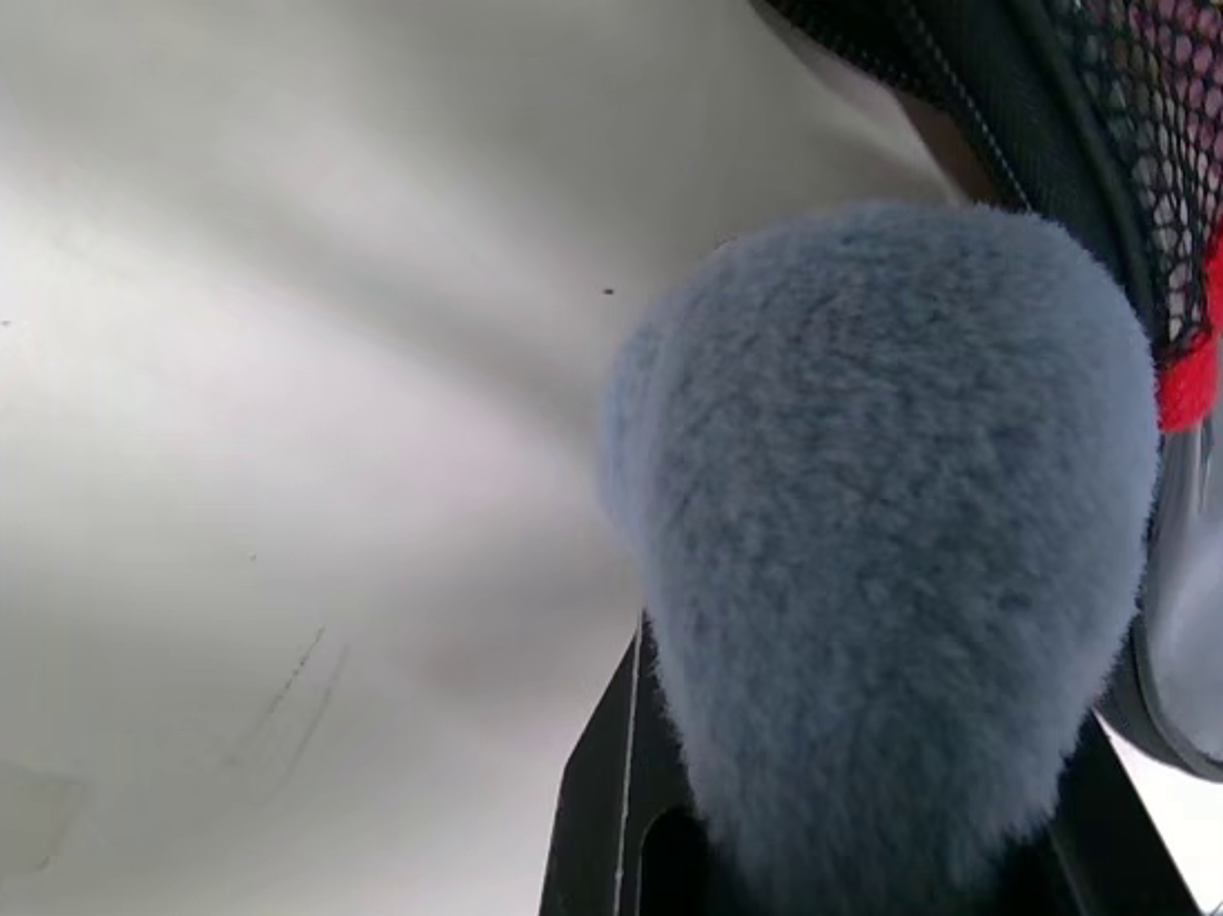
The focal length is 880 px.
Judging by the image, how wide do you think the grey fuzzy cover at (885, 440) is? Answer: 3.6 centimeters
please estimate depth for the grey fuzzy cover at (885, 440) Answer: 5.7 centimeters
